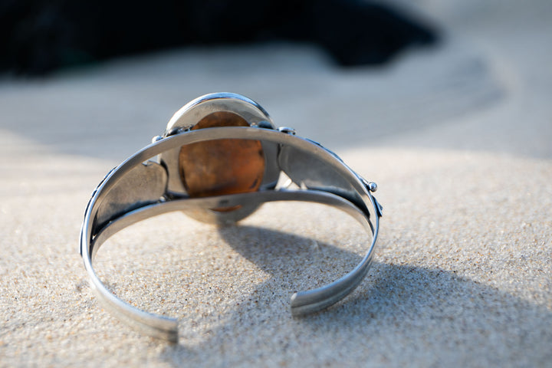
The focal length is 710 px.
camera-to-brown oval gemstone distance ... 15.6 centimeters.
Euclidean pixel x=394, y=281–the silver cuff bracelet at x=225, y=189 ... 4.3 centimeters.
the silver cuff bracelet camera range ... 15.9 centimeters.
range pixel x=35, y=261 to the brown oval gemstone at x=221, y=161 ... 4.7 centimeters.
